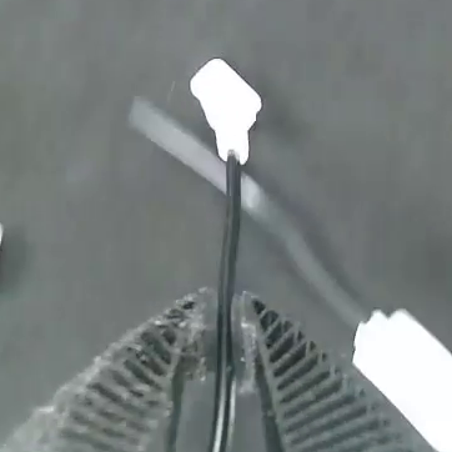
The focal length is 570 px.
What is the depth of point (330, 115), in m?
0.218
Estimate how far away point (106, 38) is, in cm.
20.8
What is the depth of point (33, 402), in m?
0.241
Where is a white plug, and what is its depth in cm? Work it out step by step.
Location: (231, 104)
Edges: (210, 60), (248, 145)
Apparent span = √((248 − 210)² + (145 − 60)²) = 93 px
Actual span ≈ 3.4 cm
Distance from the camera = focal length × actual span ÷ apparent span = 570 × 3.4 ÷ 93 = 20.8 cm
